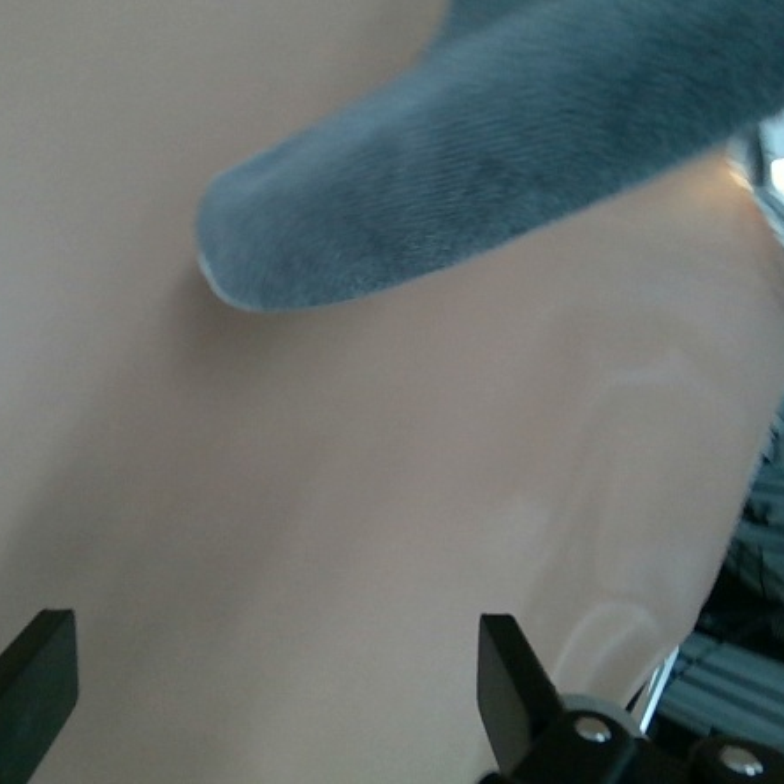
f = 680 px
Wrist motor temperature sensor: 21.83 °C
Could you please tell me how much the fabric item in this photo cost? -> I can't tell what the fabric item cost from a photo.
Operator here: in the gripper camera, should I jog up or down to aim at the towel at pixel x=547, y=116? Format: JSON -> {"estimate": "up"}
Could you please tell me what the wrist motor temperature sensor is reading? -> 21.83 °C
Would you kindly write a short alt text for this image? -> A fuzzy blue-grey piece of fabric lies over a smooth beige surface, with dark gripper jaws at the bottom of the view.
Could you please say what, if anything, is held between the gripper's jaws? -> The gripper's jaws are open, and nothing appears to be held between them.
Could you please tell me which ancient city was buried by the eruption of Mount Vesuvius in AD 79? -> Pompeii (along with Herculaneum)
